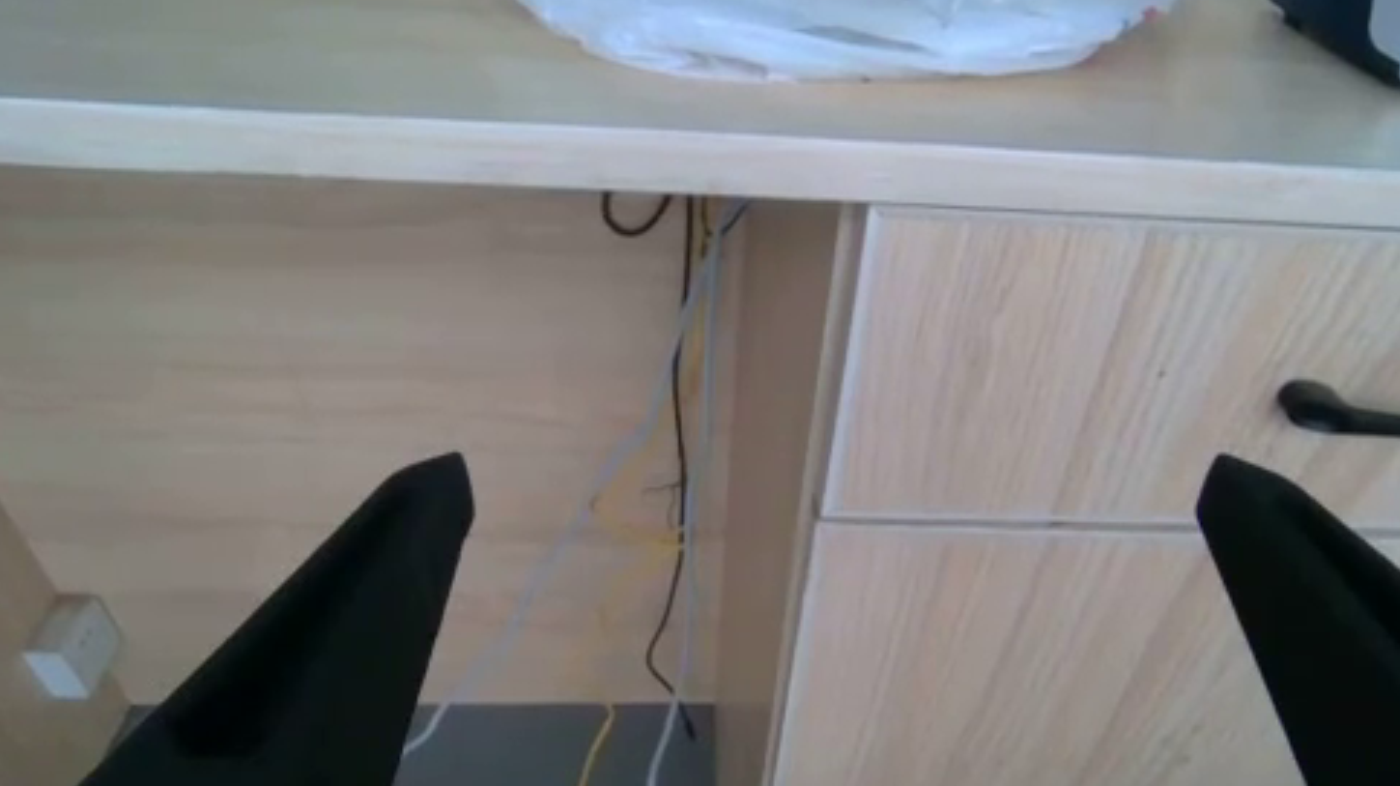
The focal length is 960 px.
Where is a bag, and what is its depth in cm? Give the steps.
Location: (731, 30)
Edge pixels: (555, 31), (1126, 31)
Apparent size = 1126 - 555 = 571 px
Physical size ~ 19.2 cm
Distance = focal length * physical size / apparent size = 960 * 19.2 / 571 = 32.3 cm
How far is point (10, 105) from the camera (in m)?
0.266
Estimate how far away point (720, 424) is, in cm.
91.9
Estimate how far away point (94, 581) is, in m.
1.073
